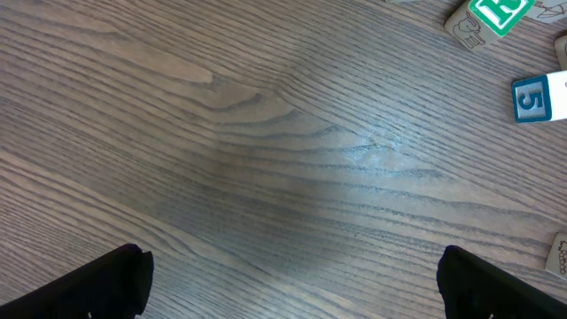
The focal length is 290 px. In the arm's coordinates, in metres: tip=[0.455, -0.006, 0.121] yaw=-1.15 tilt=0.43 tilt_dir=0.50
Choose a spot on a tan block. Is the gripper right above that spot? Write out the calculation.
Tan block: pixel (465, 27)
Spot straight below the gripper: (289, 200)
Error right in the image ~ 0.118 m
Error up in the image ~ 0.122 m
Image right, in the arm's axes = (cos(yaw), sin(yaw)) = (cos(-1.15), sin(-1.15)) = (0.408, -0.913)
Image up, in the arm's axes = (-sin(yaw), cos(yaw)) = (0.913, 0.408)
Move = error right * image right + error up * image up = 0.118 * (0.408, -0.913) + 0.122 * (0.913, 0.408) = (0.160, -0.058) m
Goal = tip + move = (0.455, -0.006) + (0.160, -0.058) = (0.615, -0.064) m
Distance to move = sqrt(0.160**2 + (-0.058)**2) = 0.170 m
Lined up (within 0.02 m)? 0.170 >= 0.02, so no
